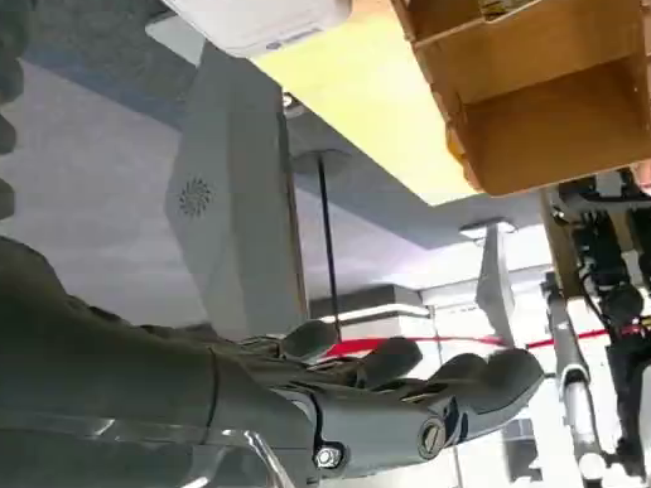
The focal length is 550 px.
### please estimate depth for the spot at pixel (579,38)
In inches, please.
10.9 in

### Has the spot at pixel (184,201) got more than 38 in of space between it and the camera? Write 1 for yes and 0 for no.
1

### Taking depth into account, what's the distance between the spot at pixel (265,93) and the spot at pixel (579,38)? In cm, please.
123.6 cm

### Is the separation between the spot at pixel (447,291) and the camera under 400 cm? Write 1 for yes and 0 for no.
0

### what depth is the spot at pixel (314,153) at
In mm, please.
2317 mm

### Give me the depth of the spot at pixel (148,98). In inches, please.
70.1 in

